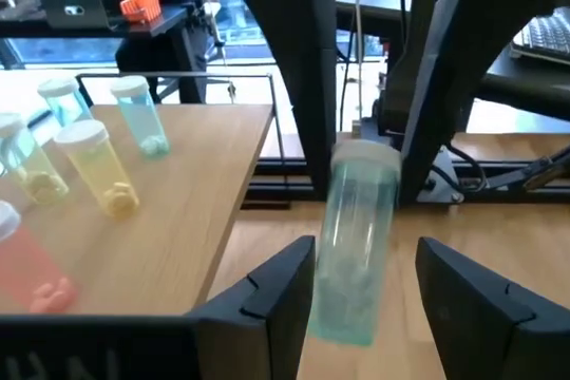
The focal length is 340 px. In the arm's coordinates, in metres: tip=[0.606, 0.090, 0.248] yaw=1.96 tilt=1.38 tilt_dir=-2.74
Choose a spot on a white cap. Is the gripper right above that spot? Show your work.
White cap: pixel (8, 217)
Going straight down, the gripper lands at: (367, 261)
Gap right in the picture ≈ -0.153 m
Gap up in the picture ≈ 0.036 m
Picture right, in the arm's axes = (cos(yaw), sin(yaw)) = (cos(1.96), sin(1.96)) = (-0.379, 0.925)
Picture up, in the arm's axes = (-sin(yaw), cos(yaw)) = (-0.925, -0.379)
Move = gap right × picture right + gap up × picture up = -0.153 × (-0.379, 0.925) + 0.036 × (-0.925, -0.379) = (0.025, -0.155) m
Goal = tip + move = (0.606, 0.090) + (0.025, -0.155) = (0.631, -0.065) m
Distance to move = √(0.025² + (-0.155)²) = 0.157 m
Lined up (within 0.02 m)? 0.157 ≥ 0.02, so no
